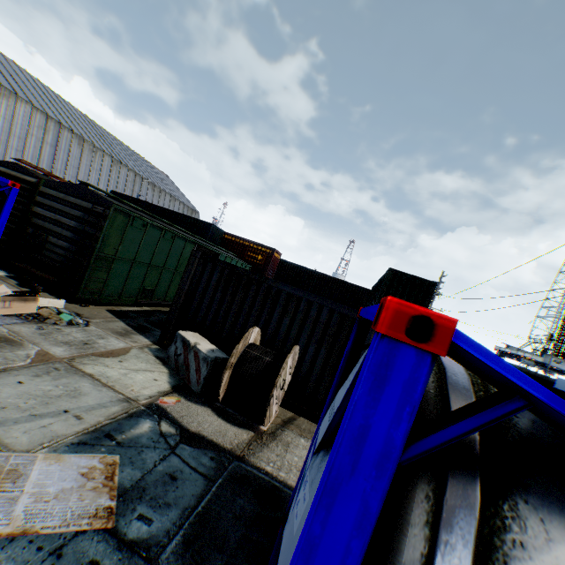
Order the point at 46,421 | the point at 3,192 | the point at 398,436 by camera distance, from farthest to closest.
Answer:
the point at 3,192 > the point at 46,421 > the point at 398,436

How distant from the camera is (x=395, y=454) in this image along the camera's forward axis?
0.93m

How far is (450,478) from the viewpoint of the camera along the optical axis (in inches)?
43.3

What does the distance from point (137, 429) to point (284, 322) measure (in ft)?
13.3

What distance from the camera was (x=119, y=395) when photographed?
5164 millimetres

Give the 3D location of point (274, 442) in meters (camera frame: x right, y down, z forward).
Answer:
(-0.15, 3.14, 5.53)

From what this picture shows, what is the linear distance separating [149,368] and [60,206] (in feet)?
22.7

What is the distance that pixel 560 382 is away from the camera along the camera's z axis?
1.46 m

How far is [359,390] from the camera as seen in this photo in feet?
3.18

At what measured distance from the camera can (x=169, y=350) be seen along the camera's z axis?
24.3ft

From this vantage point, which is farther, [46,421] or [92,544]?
[46,421]

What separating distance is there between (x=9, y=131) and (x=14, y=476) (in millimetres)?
38052

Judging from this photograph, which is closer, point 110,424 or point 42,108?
point 110,424

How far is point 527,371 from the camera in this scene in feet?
5.21

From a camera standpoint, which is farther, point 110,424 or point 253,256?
point 253,256

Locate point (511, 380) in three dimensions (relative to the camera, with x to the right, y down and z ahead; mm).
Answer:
(758, 326, 935)

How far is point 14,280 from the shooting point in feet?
30.6

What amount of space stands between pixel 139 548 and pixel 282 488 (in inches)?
85.9

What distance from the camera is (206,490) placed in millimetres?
3789

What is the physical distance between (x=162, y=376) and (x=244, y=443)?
2.60m

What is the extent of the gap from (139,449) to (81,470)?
76 cm

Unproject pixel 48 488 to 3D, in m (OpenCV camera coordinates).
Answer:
(-2.52, 2.22, 3.04)

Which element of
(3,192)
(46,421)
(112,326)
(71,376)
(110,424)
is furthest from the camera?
(112,326)
